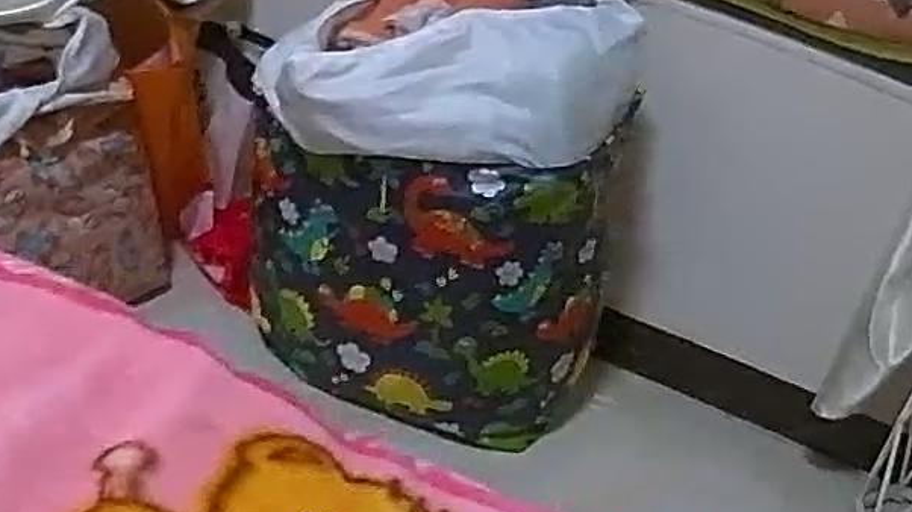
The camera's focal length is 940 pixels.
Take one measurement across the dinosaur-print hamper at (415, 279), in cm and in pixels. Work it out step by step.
Physical span ≈ 49.8 cm
Edges: (252, 276), (603, 284)
Apparent span = √((603 - 252)² + (284 - 276)²) = 351 px
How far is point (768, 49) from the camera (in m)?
1.287
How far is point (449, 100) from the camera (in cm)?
104.9
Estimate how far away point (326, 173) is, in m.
1.159
